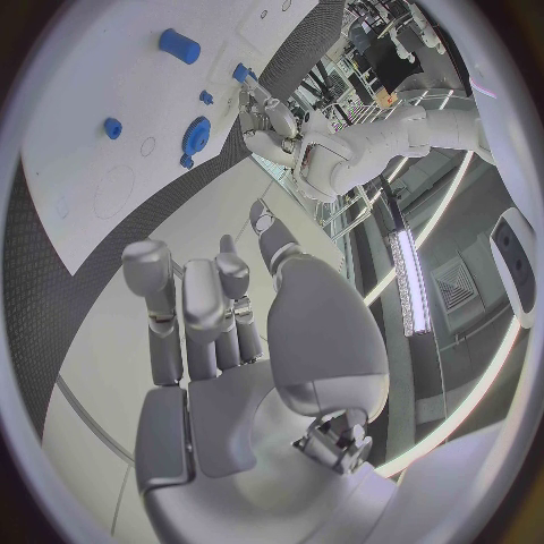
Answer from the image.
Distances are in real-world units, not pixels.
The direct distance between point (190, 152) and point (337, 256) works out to 131.7 centimeters.
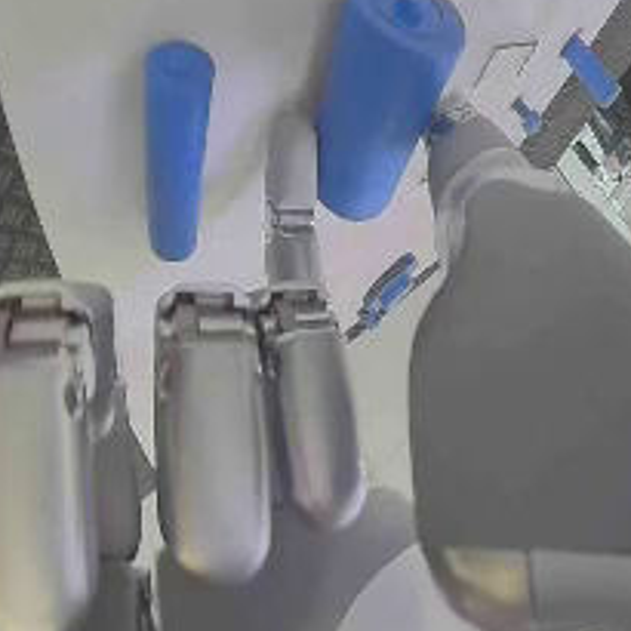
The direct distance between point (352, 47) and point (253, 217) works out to 7.5 centimeters.
